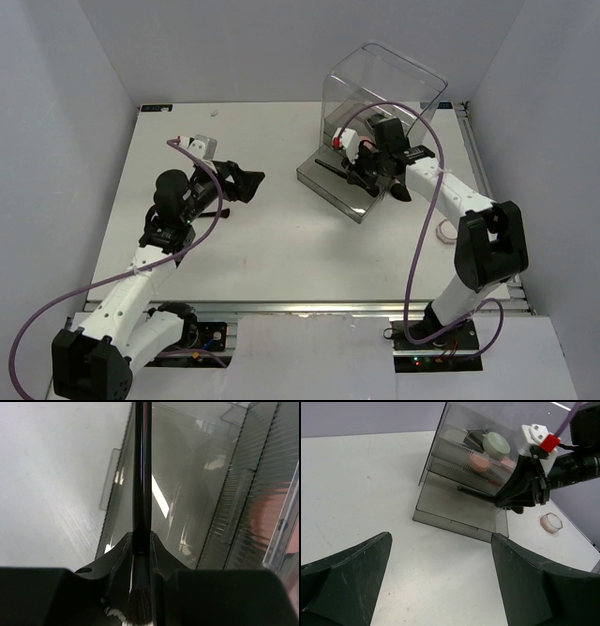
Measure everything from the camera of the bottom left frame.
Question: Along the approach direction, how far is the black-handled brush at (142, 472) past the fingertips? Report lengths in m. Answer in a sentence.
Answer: The remaining forward travel before the fingers are even with the black-handled brush at (142, 472) is 0.022 meters.

